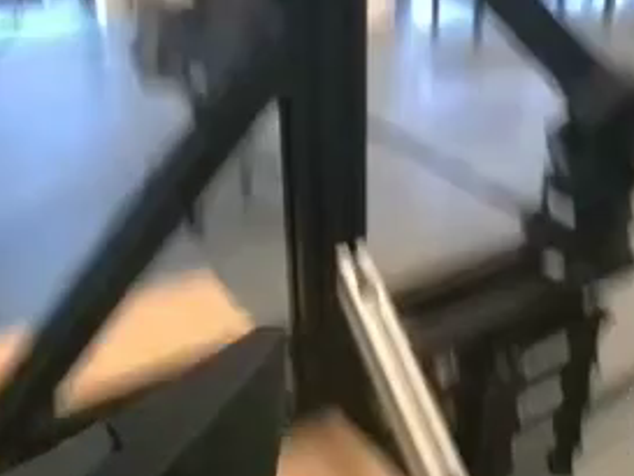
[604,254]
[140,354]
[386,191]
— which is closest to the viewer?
[140,354]

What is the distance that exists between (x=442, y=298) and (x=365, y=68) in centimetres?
21.8

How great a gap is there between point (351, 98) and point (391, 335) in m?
0.13

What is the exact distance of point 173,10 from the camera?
92.20 inches

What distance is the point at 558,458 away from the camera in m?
0.60

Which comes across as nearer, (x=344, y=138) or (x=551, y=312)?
(x=344, y=138)

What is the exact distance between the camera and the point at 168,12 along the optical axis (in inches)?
92.73

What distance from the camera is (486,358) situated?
0.51 m

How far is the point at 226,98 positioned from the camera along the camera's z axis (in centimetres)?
34.5

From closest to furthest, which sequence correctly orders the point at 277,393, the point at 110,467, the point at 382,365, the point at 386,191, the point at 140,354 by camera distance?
the point at 110,467
the point at 277,393
the point at 382,365
the point at 140,354
the point at 386,191

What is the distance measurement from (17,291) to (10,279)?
7.0 cm

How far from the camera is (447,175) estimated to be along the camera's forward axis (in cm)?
292.4

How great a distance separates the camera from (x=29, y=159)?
299.8 centimetres

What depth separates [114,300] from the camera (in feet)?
1.17

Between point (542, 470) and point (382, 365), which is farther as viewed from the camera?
point (542, 470)

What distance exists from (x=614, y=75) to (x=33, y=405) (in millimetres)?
408

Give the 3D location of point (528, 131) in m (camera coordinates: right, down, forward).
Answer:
(0.967, -0.488, 3.328)

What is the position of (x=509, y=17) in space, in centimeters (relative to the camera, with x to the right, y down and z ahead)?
(13.2, -15.1, 49.7)

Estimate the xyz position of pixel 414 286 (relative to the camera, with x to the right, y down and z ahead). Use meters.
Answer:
(0.072, 0.035, 0.545)

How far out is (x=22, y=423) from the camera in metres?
0.36

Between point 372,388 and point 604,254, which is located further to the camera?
point 604,254

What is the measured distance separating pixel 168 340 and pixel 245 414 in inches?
17.46

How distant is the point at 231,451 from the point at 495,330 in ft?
1.46
